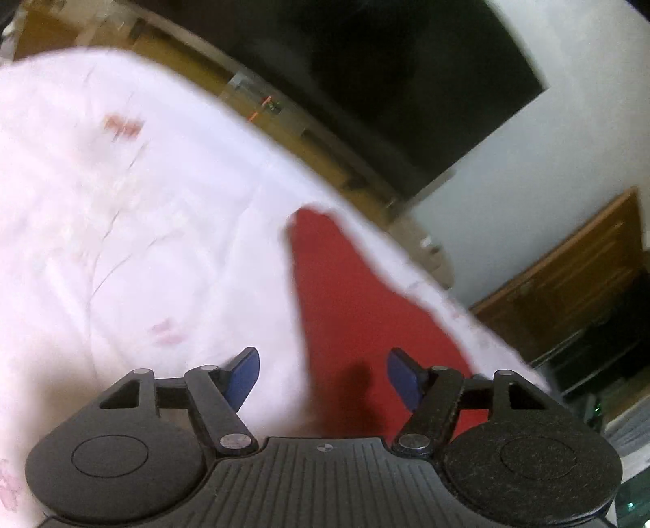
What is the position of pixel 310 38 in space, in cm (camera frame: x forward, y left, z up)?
(57.9, 3.5, 59.5)

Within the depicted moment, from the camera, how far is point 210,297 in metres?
0.179

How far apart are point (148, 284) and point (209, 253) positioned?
5.8cm

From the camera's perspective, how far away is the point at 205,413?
71 millimetres

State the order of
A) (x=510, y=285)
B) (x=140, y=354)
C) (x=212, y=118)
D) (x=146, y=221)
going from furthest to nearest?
(x=510, y=285) → (x=212, y=118) → (x=146, y=221) → (x=140, y=354)

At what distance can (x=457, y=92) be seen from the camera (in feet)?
2.184

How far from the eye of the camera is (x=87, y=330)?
4.17 inches

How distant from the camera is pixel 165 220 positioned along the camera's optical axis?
0.180 m

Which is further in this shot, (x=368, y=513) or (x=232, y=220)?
(x=232, y=220)

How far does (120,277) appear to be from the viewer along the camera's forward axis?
135mm

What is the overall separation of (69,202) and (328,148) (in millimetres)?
777

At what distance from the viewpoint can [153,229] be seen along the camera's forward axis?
0.169m

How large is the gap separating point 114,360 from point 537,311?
6.220ft

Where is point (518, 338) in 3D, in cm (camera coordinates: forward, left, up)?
(158.5, -120.3, -37.4)

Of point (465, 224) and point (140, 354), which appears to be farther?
point (465, 224)

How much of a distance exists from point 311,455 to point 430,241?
4.518 ft

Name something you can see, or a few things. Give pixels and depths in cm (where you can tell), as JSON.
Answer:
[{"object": "plain white wall", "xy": [549, 154], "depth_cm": 99.9}, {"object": "big black screen", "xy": [406, 73], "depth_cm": 64.2}, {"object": "bed sheet", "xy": [122, 244], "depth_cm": 14.5}, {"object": "brown wooden door", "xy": [569, 284], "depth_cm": 132.5}, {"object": "long brown wooden shelf", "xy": [284, 122], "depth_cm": 75.2}, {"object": "red cloth", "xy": [345, 309]}]

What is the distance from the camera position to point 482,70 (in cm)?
60.8
